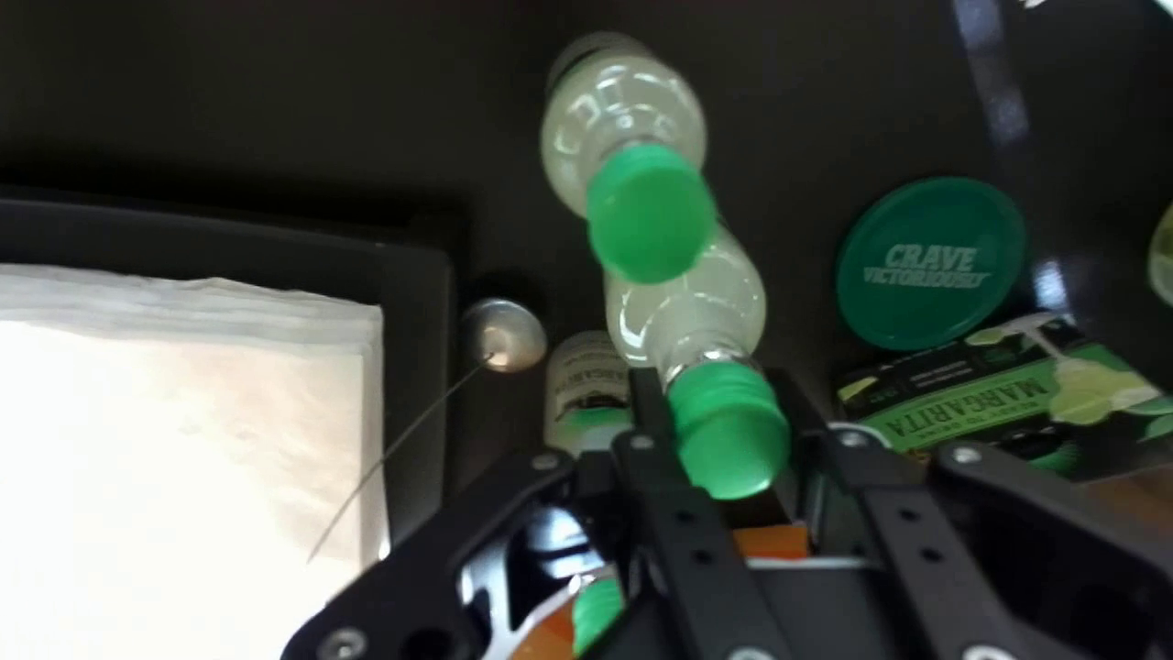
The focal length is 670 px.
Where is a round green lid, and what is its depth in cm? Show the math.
Location: (730, 420)
Endpoints: (719, 362), (744, 497)
Size in pixels = sqrt((744 - 719)^2 + (497 - 362)^2) = 137 px
Real size ≈ 2.9 cm
Distance from the camera = focal length * real size / size in pixels = 670 * 2.9 / 137 = 14.2 cm
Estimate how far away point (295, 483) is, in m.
0.260
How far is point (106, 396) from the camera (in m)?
0.242
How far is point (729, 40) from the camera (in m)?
0.271
